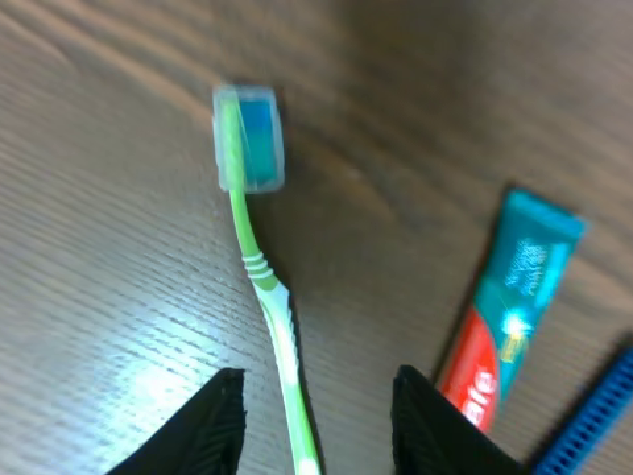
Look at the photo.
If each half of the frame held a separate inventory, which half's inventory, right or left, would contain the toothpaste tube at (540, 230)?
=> Right.
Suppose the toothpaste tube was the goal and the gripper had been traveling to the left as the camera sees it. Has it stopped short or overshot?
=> Overshot.
